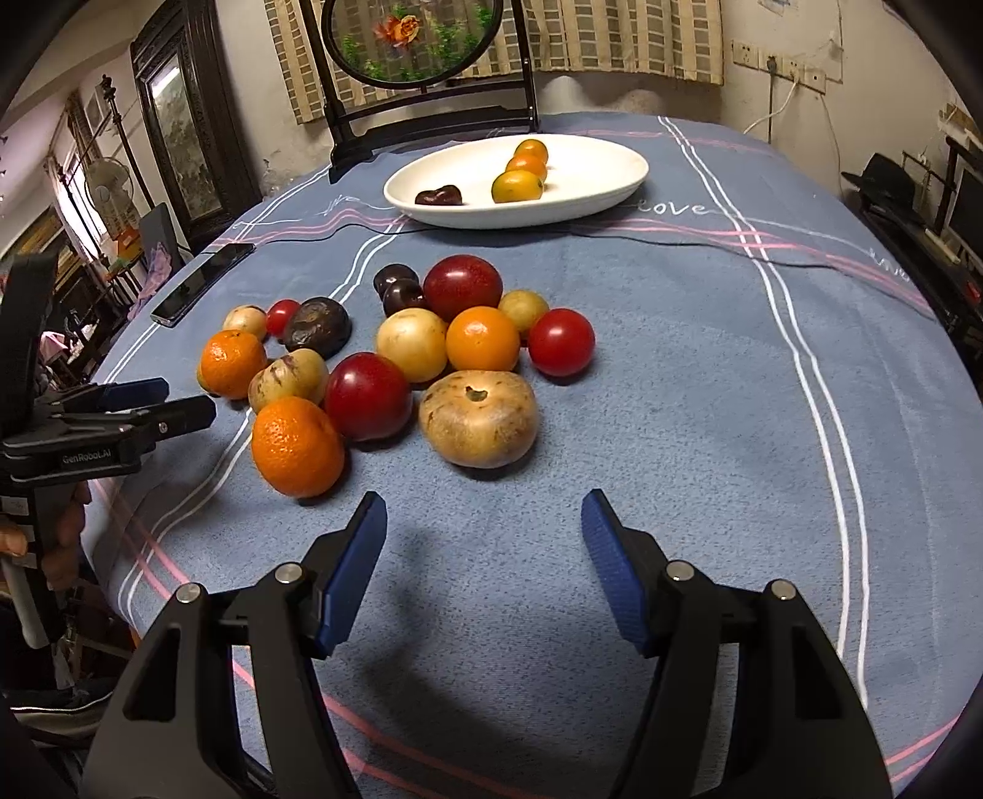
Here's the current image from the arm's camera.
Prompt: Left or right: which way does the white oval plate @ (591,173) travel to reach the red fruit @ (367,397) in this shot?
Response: left

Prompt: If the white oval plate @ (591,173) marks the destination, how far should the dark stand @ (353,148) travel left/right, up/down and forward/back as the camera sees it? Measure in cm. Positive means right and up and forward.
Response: (+35.0, -22.3, -21.4)

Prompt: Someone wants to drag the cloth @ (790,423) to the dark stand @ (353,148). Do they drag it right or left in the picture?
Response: left

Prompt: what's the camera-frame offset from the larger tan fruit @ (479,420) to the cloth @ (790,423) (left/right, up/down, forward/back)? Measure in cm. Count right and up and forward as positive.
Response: (+14.4, -0.4, +0.2)

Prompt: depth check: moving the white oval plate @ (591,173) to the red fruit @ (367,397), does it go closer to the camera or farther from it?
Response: closer

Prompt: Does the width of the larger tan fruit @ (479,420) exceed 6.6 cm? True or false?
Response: False.

